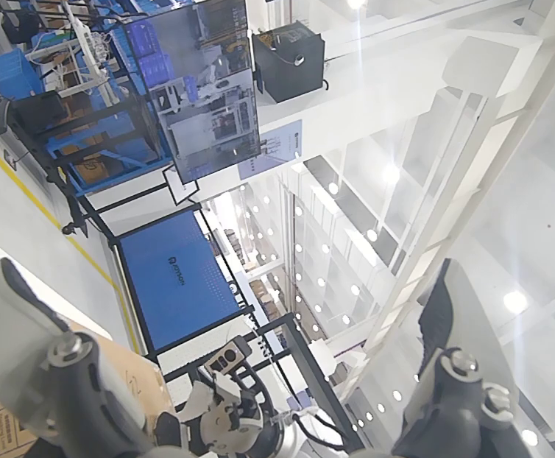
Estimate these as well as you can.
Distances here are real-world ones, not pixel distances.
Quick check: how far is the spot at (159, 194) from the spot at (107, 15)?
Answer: 6.3 ft
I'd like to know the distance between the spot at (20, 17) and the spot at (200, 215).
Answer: 8.3 ft
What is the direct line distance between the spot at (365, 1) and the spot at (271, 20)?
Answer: 4.1 ft
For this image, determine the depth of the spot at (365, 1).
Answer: 15.4 ft
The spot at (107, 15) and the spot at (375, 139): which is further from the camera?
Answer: the spot at (375, 139)
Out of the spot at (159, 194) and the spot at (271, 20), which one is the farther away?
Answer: the spot at (271, 20)
